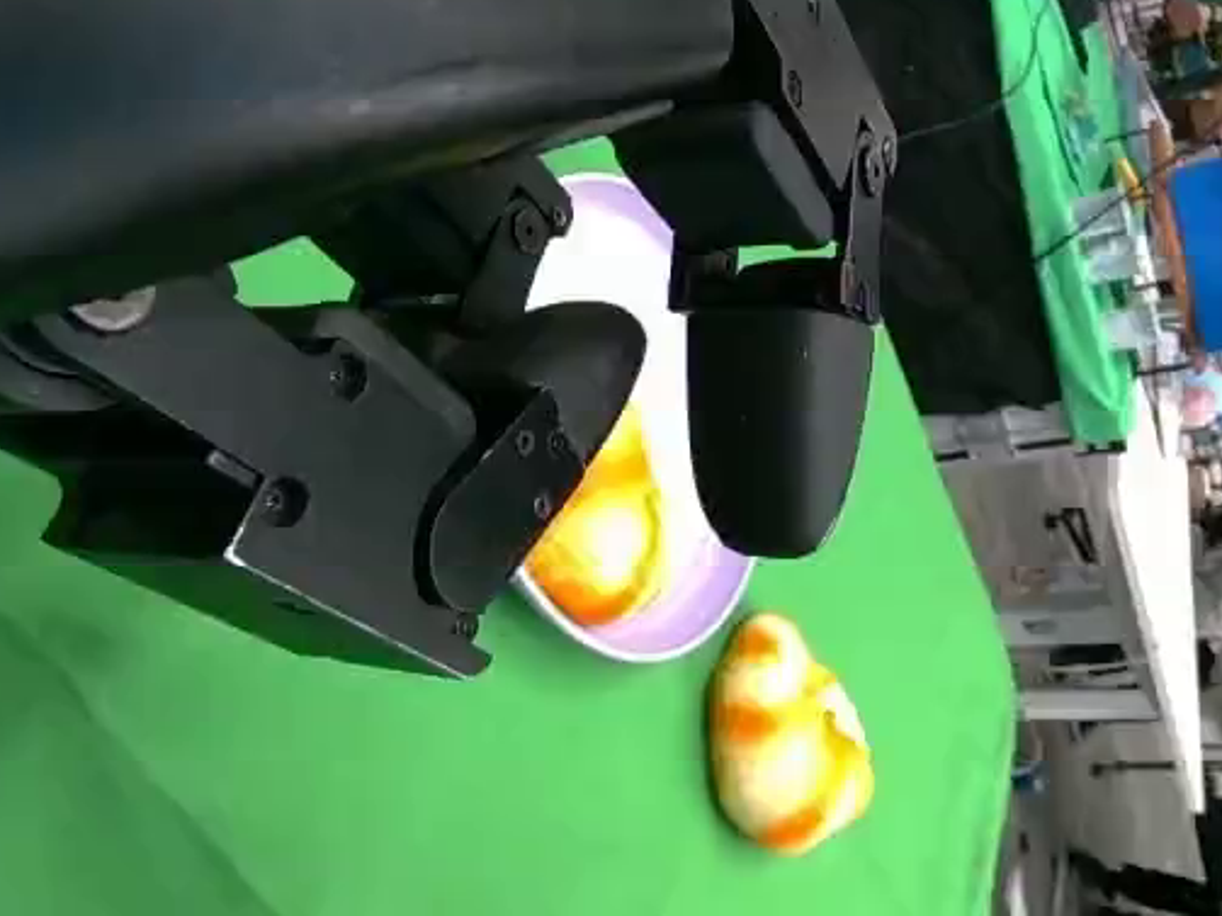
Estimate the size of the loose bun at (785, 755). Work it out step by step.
True size ≈ 9.1 cm
Edges: (722, 656), (835, 832)
Size in the image = √((835 - 722)² + (832 - 656)²) = 209 px
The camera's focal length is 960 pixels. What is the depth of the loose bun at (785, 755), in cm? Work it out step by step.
Distance = focal length · true size / size in the image = 960 · 9.1 / 209 = 41.8 cm
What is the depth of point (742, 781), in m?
0.405
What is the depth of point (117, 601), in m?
0.224
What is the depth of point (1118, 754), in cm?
324.9
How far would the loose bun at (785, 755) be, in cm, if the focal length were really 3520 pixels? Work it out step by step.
Distance = focal length · true size / size in the image = 3520 · 9.1 / 209 = 153.3 cm
